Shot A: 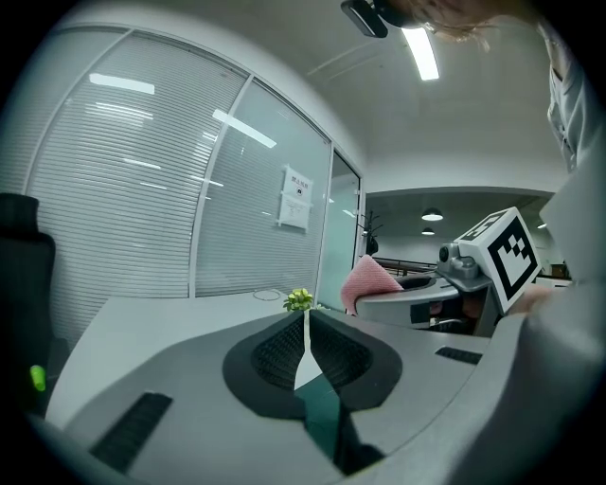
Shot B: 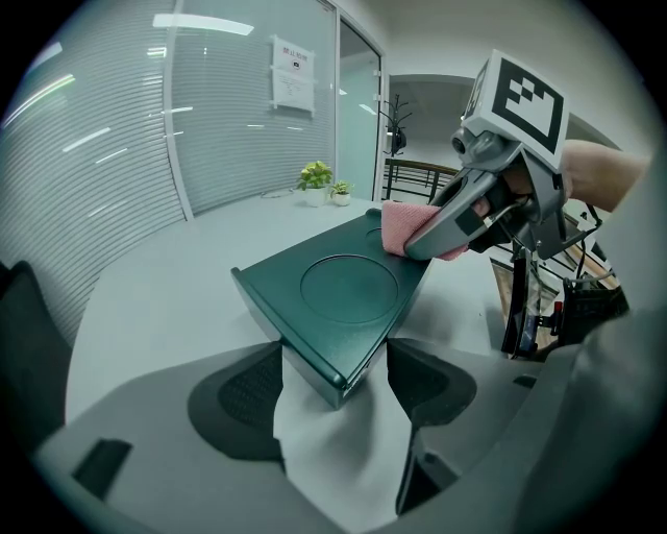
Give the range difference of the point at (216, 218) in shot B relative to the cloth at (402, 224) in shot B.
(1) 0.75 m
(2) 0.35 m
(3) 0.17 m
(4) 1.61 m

(2)

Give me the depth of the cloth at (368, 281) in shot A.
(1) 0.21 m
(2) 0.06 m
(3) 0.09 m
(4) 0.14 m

(4)

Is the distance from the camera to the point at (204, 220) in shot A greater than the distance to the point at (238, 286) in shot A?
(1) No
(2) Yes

(1)

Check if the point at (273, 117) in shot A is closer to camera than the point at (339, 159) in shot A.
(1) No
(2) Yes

(2)

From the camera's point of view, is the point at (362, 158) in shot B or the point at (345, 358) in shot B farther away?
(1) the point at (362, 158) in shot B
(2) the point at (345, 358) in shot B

(1)

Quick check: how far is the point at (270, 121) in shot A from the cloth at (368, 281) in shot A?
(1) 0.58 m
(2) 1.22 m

(2)

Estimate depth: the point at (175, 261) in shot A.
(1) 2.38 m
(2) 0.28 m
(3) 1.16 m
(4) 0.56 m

(4)

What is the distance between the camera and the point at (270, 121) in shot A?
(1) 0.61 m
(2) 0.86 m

(2)

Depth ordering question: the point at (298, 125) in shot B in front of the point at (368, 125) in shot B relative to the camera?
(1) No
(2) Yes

(2)

